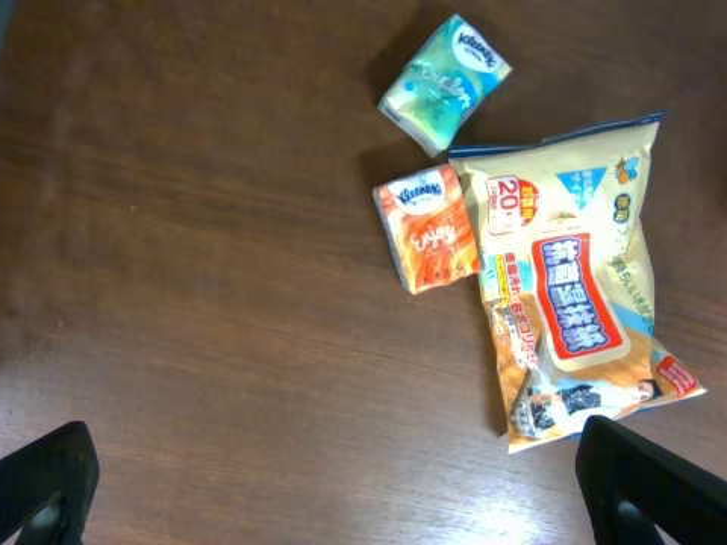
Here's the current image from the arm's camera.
Q: Distance of the surface at <333, 495> from camera < 600 mm?
A: Yes.
Q: Distance of the surface at <371, 324> from camera < 700 mm?
A: Yes.
Q: Distance of the surface at <73, 344> from camera < 100 mm?
A: No.
Q: Distance of the surface at <300, 421> from camera < 500 mm?
A: Yes.
Q: Distance of the surface at <632, 435> from camera < 200 mm?
A: Yes.
Q: Distance of the surface at <553, 97> from camera < 200 mm?
A: No.
Q: The surface at <400, 480> closer than 200 mm to the lens?
A: No.
Q: Measure the surface at <371, 324> to the surface at <333, 495>, straight line. Answer in mm. Roughly is fine. Digits only.
A: 128
